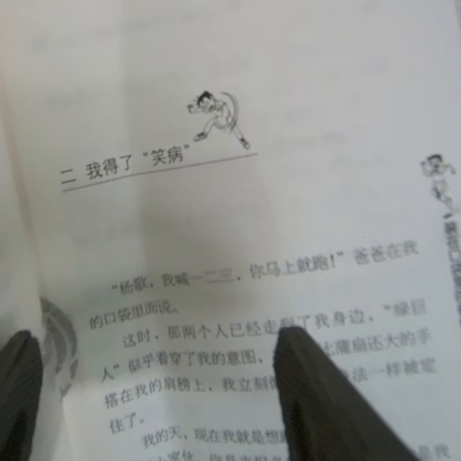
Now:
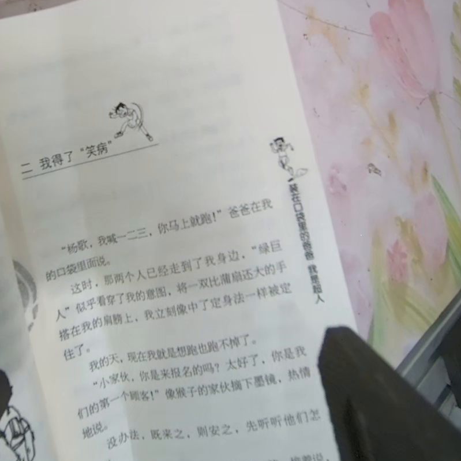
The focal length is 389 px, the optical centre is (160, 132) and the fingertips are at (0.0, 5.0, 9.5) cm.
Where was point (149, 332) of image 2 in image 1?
[227, 406]
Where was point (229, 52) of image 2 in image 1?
[369, 26]
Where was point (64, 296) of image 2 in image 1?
[113, 350]
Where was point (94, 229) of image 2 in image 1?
[158, 265]
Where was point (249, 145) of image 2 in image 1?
[390, 162]
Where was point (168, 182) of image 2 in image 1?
[268, 208]
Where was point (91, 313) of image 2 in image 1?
[148, 373]
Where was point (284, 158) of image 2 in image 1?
[440, 185]
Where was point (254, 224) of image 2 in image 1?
[389, 275]
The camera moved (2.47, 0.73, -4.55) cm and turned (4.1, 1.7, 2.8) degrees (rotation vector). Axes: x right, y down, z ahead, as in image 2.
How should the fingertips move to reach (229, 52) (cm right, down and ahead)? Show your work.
Same point in image 1: (369, 26)
Lens distortion: small
Corrected for the turn = (369, 26) rotated by (-4.1, -1.7, -2.8) degrees = (346, 47)
Parallax in x = 346 - 229 = 117 px
Pixels from centre = 346 - 160 = 186 px
Depth = (focal length * move right - pixels from centre * move ahead) / parallax = (389 * 2.47 - 186 * (-4.55)) / 117 = (960.83 - (-846.3)) / 117 = 1807.13 / 117 = 15.4 cm
Right of the camera ~ 2.7 cm
Down from the camera ~ -3.0 cm
Offset = (right, down, depth) - fingertips = (2.7, -3.0, 15.4) - (0.0, 5.0, 9.5) = (2.7, -8.0, 5.9) cm
Between the fingers? no
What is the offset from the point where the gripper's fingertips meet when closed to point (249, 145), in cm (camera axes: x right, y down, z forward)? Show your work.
Same point in image 1: (390, 162)
Lens distortion: small
Corrected for the turn = (390, 162) rotated by (-4.1, -1.7, -2.8) degrees = (378, 179)
Parallax in x = 378 - 249 = 129 px
Pixels from centre = 378 - 160 = 218 px
Depth = (focal length * move right - pixels from centre * move ahead) / parallax = (389 * 2.47 - 218 * (-4.55)) / 129 = (960.83 - (-991.9)) / 129 = 1952.73 / 129 = 15.1 cm
Right of the camera = (x - centre x) * depth / focal length = (249 - 160) * 15.1 / 389 = 3.5 cm
Down from the camera = (y - centre y) * depth / focal length = (145 - 132) * 15.1 / 389 = 0.5 cm
Offset = (right, down, depth) - fingertips = (3.5, 0.5, 15.1) - (0.0, 5.0, 9.5) = (3.5, -4.5, 5.6) cm
Between the fingers? no
